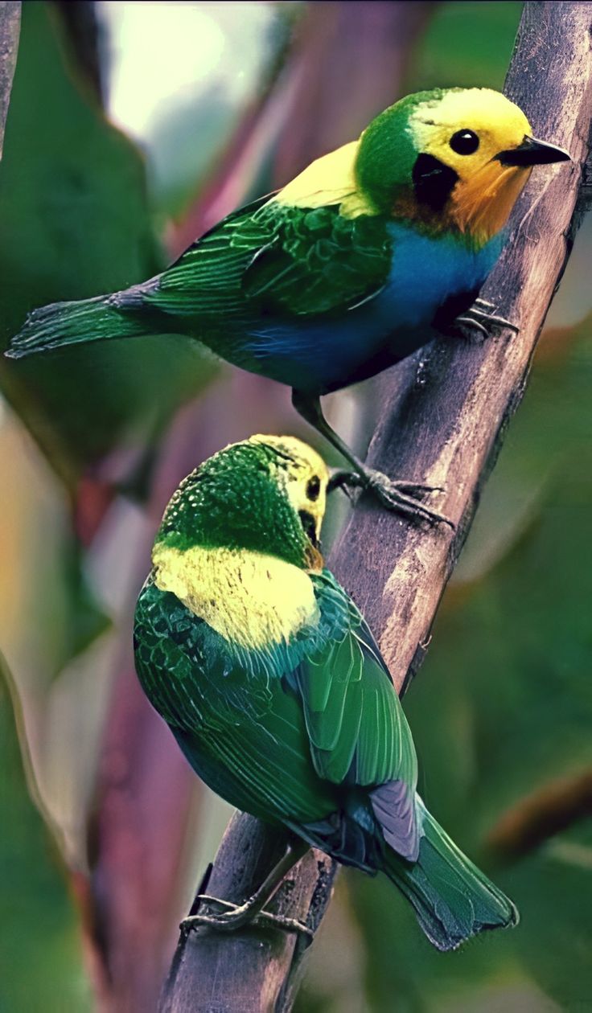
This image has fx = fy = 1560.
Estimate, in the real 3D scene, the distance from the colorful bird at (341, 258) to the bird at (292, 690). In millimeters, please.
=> Estimated: 99 millimeters.
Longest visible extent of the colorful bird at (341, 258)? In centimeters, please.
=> I'd guess 13 centimeters.
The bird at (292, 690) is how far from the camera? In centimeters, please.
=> 33 centimeters or so.
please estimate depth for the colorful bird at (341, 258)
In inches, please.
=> The colorful bird at (341, 258) sits about 14 inches away.
